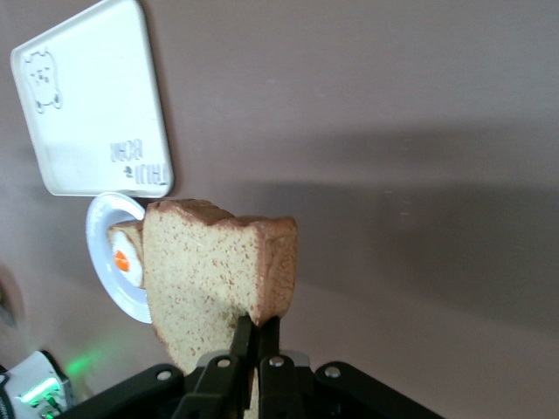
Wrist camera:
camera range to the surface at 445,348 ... 12.6 inches
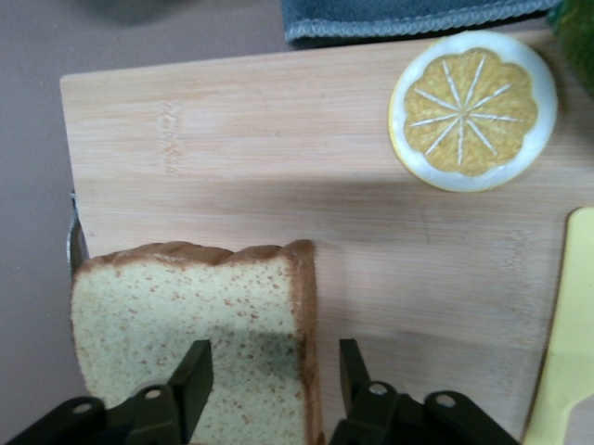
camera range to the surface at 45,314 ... 9.7 inches
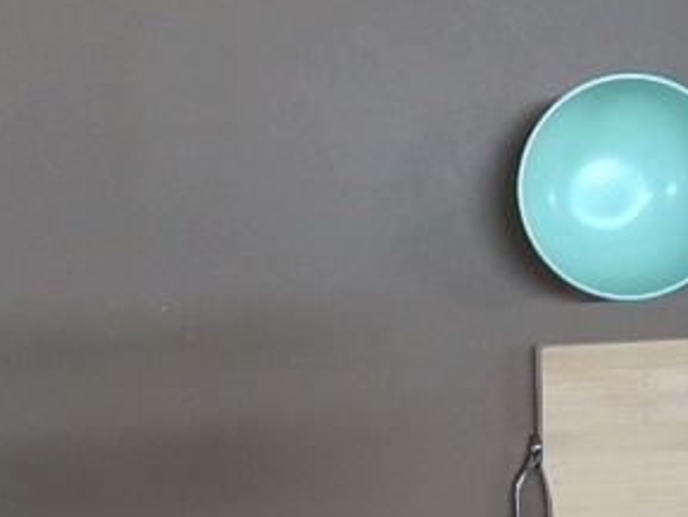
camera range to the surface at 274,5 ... 23.1 inches
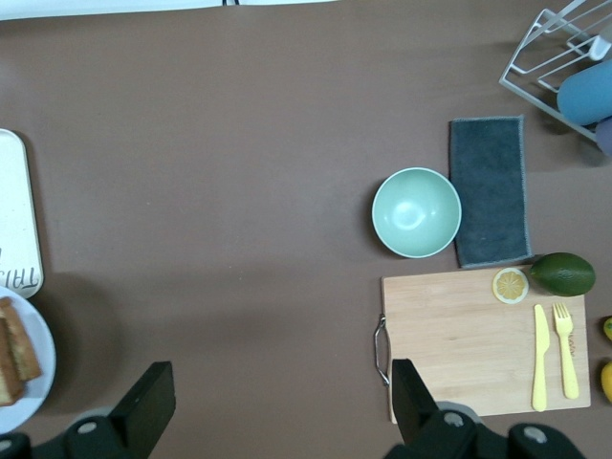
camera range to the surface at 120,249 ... 22.8 inches
